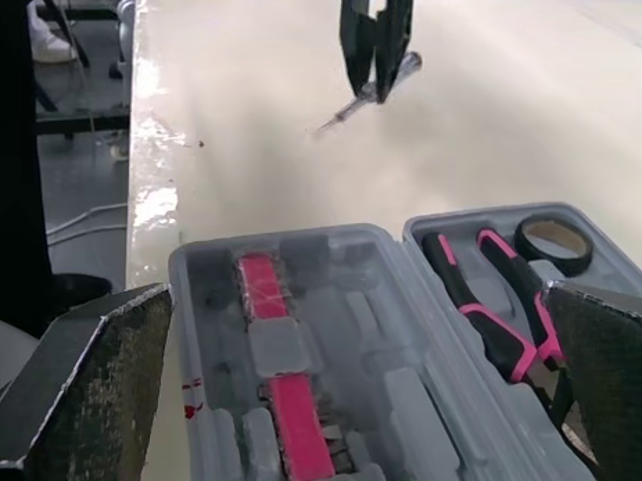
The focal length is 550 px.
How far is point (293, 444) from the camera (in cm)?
20.6
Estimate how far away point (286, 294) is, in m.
0.27
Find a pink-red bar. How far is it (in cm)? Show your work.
Location: (304, 448)
Endpoints: (277, 433), (317, 423)
Apparent size = √((317 - 277)² + (433 - 423)²) = 41 px
True size ≈ 1.6 cm
Distance from the camera = focal length · true size / apparent size = 550 · 1.6 / 41 = 21.5 cm
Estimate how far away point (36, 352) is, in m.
0.07
